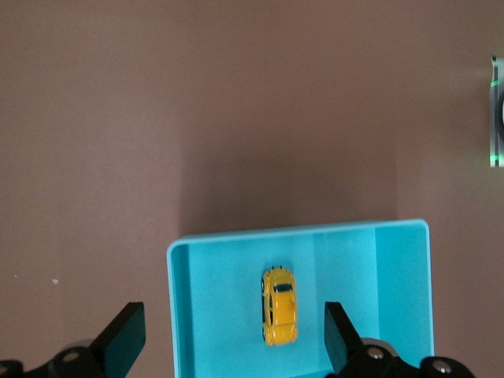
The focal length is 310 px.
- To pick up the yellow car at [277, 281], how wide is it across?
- 4.5 centimetres
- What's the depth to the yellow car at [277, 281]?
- 40.1 centimetres
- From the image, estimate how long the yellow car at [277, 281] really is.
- 9.8 centimetres
